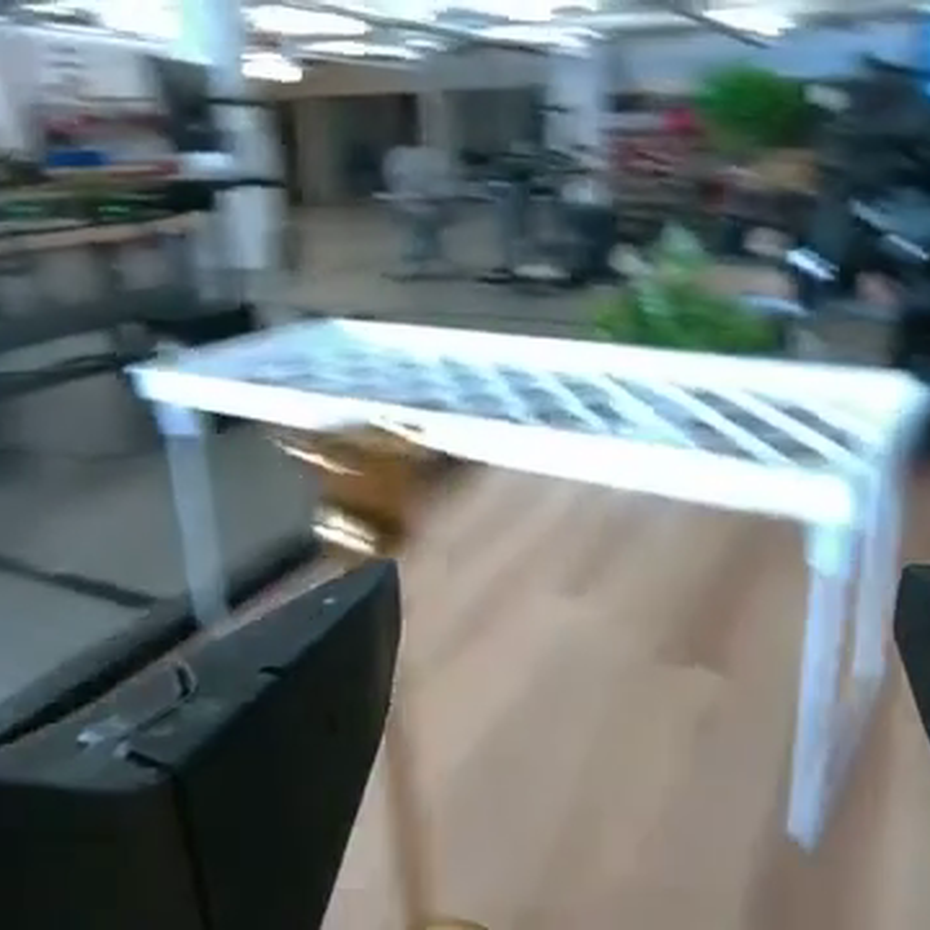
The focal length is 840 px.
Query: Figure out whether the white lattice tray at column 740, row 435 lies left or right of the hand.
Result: right
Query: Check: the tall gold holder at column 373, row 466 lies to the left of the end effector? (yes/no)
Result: yes
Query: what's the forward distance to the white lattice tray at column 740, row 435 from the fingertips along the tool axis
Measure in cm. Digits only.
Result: 23.7
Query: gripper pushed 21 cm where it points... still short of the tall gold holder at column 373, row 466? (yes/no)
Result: no
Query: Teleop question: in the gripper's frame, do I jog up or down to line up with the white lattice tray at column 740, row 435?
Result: down
